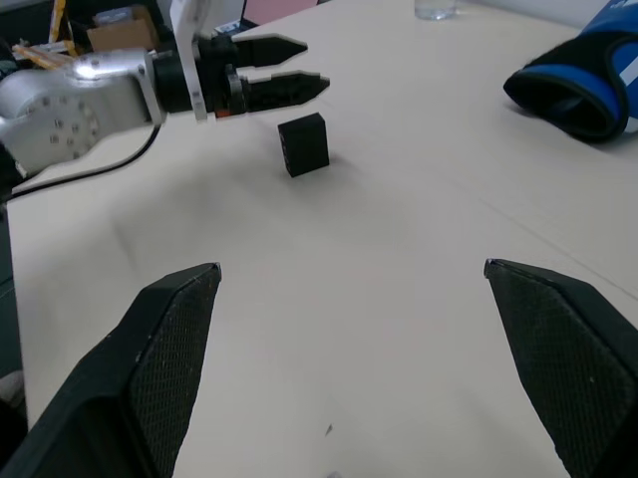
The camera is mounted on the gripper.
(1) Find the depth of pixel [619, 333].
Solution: 64 millimetres.
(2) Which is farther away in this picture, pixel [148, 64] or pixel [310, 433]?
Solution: Pixel [148, 64].
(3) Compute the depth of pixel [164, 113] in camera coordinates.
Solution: 332 millimetres.
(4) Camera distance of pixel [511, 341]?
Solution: 91 millimetres.
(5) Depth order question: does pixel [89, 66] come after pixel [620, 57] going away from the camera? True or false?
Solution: False.
